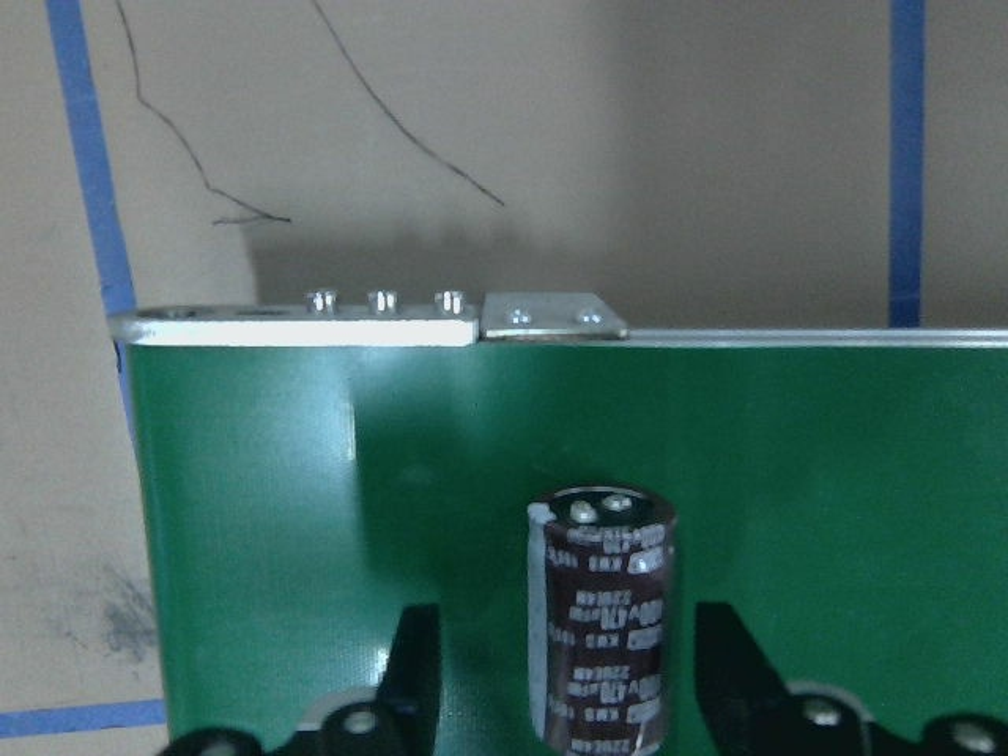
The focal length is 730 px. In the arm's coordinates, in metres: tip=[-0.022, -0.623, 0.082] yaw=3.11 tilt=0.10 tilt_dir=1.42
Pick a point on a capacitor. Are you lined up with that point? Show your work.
Capacitor: pixel (600, 539)
Spot straight below the gripper: (564, 642)
Gap right in the picture ~ 0.006 m
Gap up in the picture ~ 0.029 m
Picture right, in the arm's axes = (cos(yaw), sin(yaw)) = (cos(3.11), sin(3.11)) = (-1.000, 0.032)
Picture up, in the arm's axes = (-sin(yaw), cos(yaw)) = (-0.032, -1.000)
Move = gap right * picture right + gap up * picture up = 0.006 * (-1.000, 0.032) + 0.029 * (-0.032, -1.000) = (-0.007, -0.029) m
Goal = tip + move = (-0.022, -0.623) + (-0.007, -0.029) = (-0.029, -0.652) m
Distance to move = sqrt((-0.007)**2 + (-0.029)**2) = 0.030 m
Lined up (within 0.02 m)? 0.030 >= 0.02, so no
